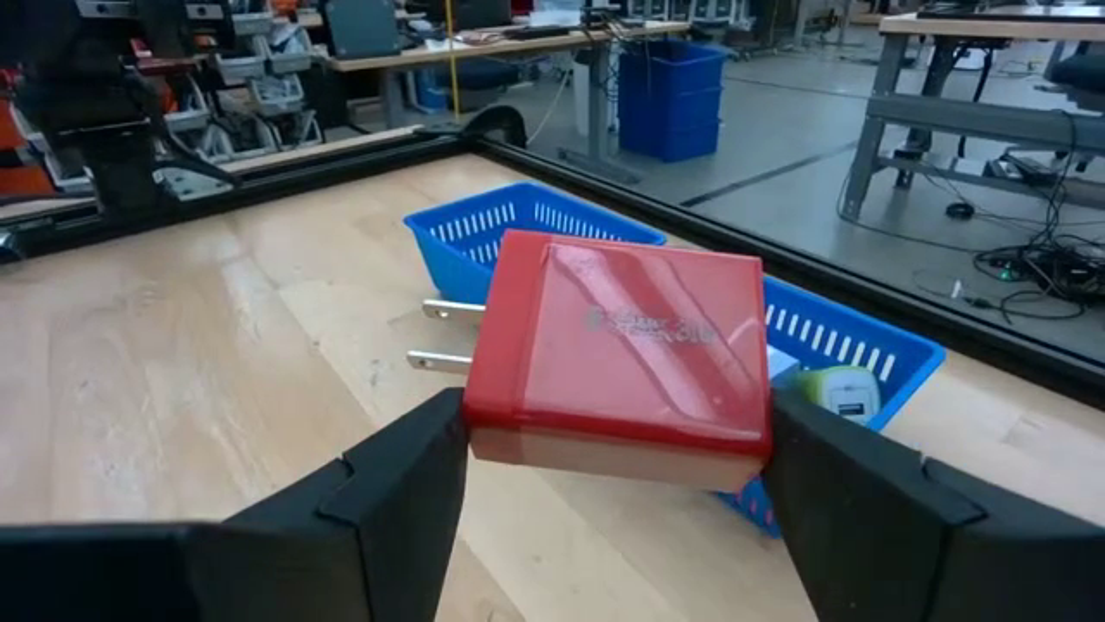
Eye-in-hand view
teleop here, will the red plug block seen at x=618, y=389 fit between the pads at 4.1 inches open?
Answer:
yep
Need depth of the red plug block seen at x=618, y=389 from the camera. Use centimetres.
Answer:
9.6 centimetres from the camera.
